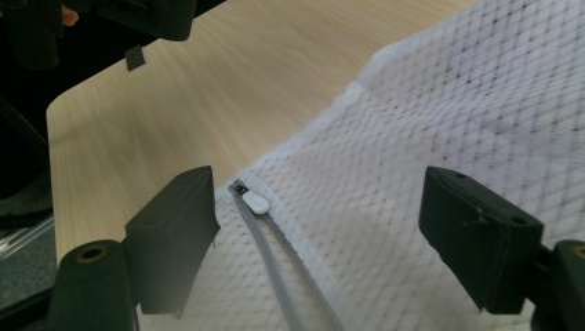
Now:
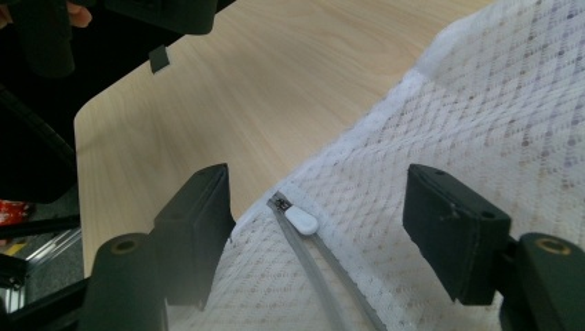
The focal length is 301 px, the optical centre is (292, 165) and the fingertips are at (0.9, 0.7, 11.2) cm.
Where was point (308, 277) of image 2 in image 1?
[262, 258]
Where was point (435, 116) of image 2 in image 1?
[368, 120]
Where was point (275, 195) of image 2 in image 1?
[236, 182]
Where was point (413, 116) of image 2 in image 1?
[352, 120]
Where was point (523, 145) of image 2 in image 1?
[431, 148]
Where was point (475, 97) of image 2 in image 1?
[398, 106]
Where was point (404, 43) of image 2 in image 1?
[353, 59]
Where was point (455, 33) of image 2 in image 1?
[386, 55]
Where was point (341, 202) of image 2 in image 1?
[289, 187]
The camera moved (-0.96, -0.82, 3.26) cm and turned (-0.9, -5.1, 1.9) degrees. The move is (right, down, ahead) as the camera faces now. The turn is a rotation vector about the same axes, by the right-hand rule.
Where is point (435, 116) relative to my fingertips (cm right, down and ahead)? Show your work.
In image 1: (368, 120)
Lens distortion: small
Without the rotation = (368, 120) rotated by (0.9, 5.1, -1.9) degrees = (396, 111)
Shift in x = 396 - 435 = -39 px
Pixels from centre = 396 - 292 = 104 px
Depth = (focal length * move right - pixels from centre * move ahead) / shift = (301 * (-0.96) - 104 * 3.26) / (-39) = (-288.96 - 339.04) / (-39) = -628 / (-39) = 16.1 cm
Right of the camera = (x - centre x) * depth / focal length = (435 - 292) * 16.1 / 301 = 7.6 cm
Down from the camera = (y - centre y) * depth / focal length = (116 - 165) * 16.1 / 301 = -2.6 cm
Offset = (right, down, depth) - fingertips = (7.6, -2.6, 16.1) - (0.9, 0.7, 11.2) = (6.7, -3.3, 4.9) cm
Would closing now pinch that exact spot? no
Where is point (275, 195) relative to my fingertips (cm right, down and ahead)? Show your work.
In image 1: (236, 182)
Lens distortion: small
Without the rotation = (236, 182) rotated by (0.9, 5.1, -1.9) degrees = (264, 178)
Shift in y = 178 - 195 = -17 px
Pixels from centre = 178 - 165 = 13 px
Depth = (focal length * move down - pixels from centre * move ahead) / shift = (301 * (-0.82) - 13 * 3.26) / (-17) = (-246.82 - 42.38) / (-17) = -289.2 / (-17) = 17.0 cm
Right of the camera = (x - centre x) * depth / focal length = (275 - 292) * 17.0 / 301 = -1.0 cm
Down from the camera = (y - centre y) * depth / focal length = (195 - 165) * 17.0 / 301 = 1.7 cm
Offset = (right, down, depth) - fingertips = (-1.0, 1.7, 17.0) - (0.9, 0.7, 11.2) = (-1.9, 1.0, 5.8) cm
Would closing now pinch that exact spot? no
